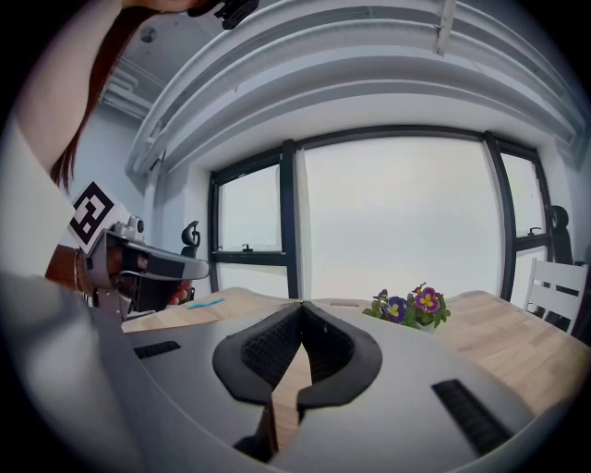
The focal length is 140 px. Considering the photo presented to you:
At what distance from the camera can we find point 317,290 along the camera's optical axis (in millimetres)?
962

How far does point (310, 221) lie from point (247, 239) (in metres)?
0.599

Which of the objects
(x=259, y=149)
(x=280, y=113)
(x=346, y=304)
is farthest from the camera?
(x=259, y=149)

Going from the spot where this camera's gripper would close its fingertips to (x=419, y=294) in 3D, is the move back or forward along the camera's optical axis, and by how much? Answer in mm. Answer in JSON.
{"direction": "forward", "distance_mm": 155}

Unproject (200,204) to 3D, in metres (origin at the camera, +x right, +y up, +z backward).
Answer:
(-0.997, 0.305, -1.167)

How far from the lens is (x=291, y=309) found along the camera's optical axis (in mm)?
96

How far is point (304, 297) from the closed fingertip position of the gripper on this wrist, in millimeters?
970

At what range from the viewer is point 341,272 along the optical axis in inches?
35.65

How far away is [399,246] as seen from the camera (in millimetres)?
778

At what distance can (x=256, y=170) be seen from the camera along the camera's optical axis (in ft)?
3.593

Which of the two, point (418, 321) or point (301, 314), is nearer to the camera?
point (301, 314)

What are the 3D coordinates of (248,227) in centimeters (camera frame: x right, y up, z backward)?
(-47.1, 7.0, -116.6)

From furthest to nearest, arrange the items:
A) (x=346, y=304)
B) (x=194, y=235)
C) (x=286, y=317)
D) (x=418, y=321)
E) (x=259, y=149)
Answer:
(x=259, y=149), (x=194, y=235), (x=346, y=304), (x=418, y=321), (x=286, y=317)

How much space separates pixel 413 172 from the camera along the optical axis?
2.416 ft

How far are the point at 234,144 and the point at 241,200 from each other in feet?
1.565

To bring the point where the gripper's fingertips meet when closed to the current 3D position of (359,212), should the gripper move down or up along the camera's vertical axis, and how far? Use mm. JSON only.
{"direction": "up", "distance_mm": 209}

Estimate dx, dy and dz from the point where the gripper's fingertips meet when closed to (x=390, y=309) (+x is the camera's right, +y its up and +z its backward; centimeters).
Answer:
(19.0, -10.2, -13.7)

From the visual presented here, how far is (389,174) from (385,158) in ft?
0.393

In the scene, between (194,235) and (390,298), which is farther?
(194,235)

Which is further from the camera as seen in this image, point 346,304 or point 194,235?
point 194,235

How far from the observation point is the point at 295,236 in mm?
909

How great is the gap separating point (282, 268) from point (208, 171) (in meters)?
1.259

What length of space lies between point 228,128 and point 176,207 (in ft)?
2.952

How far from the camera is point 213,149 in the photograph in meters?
0.910

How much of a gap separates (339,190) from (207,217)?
1.264 meters

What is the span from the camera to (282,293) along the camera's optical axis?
1.016m

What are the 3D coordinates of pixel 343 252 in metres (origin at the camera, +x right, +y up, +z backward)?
(0.274, -0.113, -0.901)
